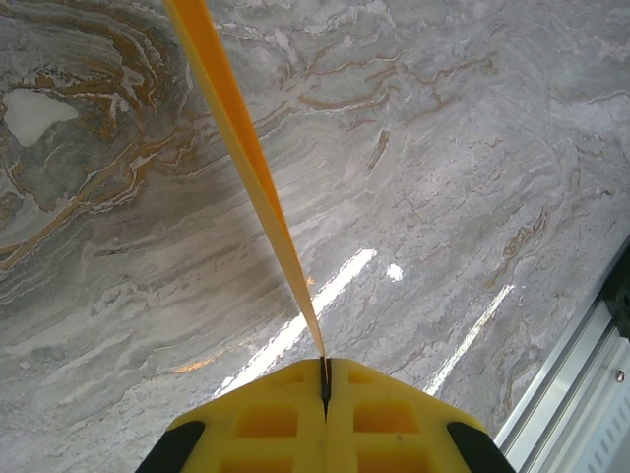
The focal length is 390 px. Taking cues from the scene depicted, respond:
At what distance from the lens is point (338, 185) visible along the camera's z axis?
19.3 cm

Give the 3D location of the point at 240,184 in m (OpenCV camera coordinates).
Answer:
(-0.035, -0.023, 0.171)

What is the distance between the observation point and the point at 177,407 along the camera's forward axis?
0.529 ft

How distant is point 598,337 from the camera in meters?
0.302

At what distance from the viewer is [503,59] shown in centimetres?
24.5

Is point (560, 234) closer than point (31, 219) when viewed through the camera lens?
No

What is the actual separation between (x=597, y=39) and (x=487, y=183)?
16.5 centimetres

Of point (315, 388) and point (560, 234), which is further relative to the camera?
point (560, 234)

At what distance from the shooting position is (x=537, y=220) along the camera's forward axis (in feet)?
0.868

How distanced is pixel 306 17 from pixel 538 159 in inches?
7.22

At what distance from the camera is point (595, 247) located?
0.972ft

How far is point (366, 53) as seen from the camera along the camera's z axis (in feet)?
0.651

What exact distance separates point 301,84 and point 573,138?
0.713 ft

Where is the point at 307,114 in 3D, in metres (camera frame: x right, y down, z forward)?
(-0.006, -0.058, 0.185)

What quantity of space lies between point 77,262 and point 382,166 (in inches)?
5.76

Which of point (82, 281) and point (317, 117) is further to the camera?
point (317, 117)

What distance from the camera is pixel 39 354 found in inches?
5.47
